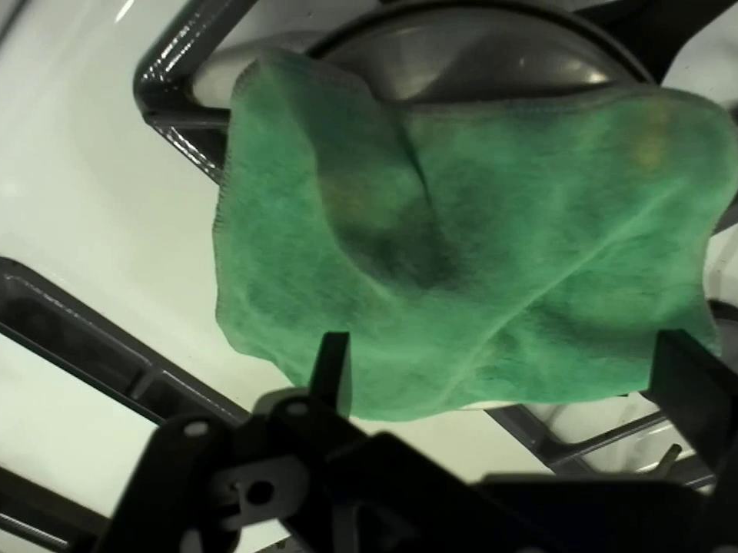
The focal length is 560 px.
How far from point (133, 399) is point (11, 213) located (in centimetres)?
14.3

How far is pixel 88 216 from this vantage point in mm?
337

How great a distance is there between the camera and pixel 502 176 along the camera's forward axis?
6.08 inches

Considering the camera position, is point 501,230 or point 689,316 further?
point 689,316

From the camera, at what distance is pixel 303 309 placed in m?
0.178

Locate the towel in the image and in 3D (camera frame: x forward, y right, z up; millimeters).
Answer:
(487, 238), at (159, 34, 11)

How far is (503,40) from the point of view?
157mm

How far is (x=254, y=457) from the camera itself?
111mm

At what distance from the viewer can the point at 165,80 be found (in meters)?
0.272

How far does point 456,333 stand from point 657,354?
5.7 cm

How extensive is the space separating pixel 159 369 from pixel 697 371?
0.355 meters

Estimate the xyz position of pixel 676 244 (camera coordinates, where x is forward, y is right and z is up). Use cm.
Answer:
(17.4, 9.8, 1.0)

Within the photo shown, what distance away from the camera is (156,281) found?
1.190ft

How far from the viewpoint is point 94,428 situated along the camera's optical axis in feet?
1.352

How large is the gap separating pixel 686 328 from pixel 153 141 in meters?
0.265

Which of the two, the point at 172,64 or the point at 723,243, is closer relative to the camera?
the point at 172,64

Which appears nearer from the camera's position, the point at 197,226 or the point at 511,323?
the point at 511,323

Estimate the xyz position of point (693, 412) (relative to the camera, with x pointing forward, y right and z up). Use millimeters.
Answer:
(134, 80, -33)
